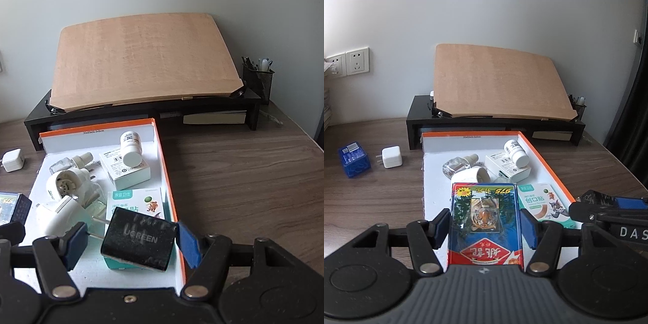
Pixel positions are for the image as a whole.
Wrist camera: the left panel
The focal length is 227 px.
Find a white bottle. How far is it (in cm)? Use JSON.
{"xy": [130, 147], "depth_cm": 32.5}
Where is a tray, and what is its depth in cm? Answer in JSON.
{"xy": [165, 171], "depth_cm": 28.8}
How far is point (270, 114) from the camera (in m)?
0.475
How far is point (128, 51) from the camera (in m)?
0.433
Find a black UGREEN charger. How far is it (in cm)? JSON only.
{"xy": [138, 237], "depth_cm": 12.7}
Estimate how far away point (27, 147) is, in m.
0.486
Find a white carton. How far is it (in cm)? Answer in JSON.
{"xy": [126, 169], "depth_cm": 33.3}
